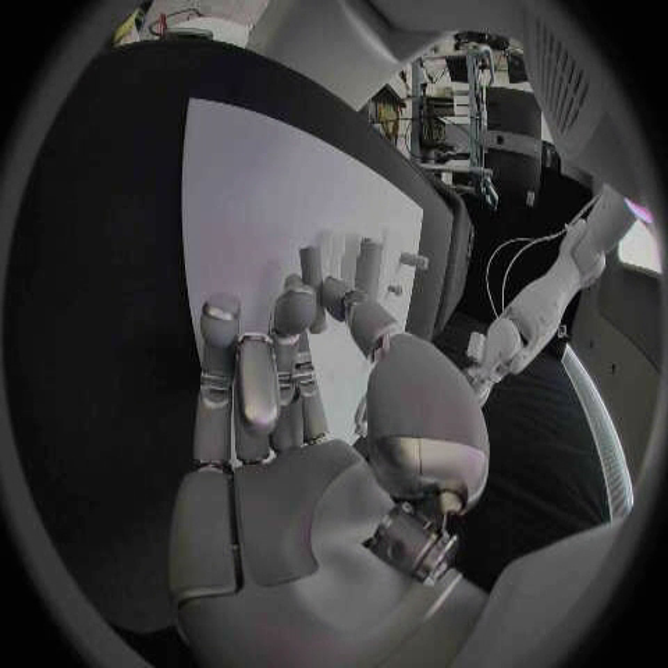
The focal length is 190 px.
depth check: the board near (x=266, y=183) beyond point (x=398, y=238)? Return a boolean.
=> false
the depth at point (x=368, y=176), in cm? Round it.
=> 18 centimetres
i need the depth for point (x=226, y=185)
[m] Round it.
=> 0.09 metres
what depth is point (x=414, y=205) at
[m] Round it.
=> 0.28 metres
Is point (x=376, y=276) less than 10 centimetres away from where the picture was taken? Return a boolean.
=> false
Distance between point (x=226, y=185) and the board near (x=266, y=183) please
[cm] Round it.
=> 3 centimetres
